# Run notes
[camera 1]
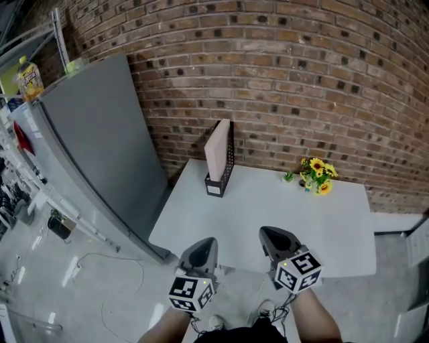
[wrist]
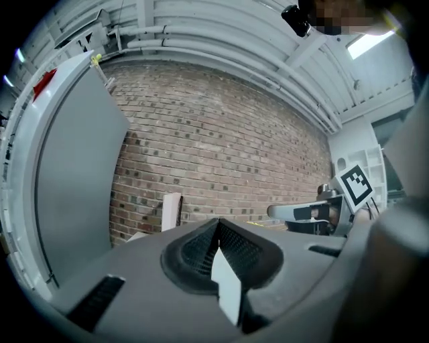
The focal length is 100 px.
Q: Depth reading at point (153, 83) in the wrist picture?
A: 70.4 cm
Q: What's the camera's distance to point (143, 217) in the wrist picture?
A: 56.8 cm
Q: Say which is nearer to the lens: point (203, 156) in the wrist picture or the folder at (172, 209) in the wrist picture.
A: the folder at (172, 209) in the wrist picture
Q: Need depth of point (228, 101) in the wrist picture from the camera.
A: 88.4 cm
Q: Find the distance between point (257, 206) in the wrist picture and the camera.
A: 80.9 cm
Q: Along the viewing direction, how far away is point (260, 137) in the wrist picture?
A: 92.4 cm
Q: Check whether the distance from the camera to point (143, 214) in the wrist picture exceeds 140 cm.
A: no
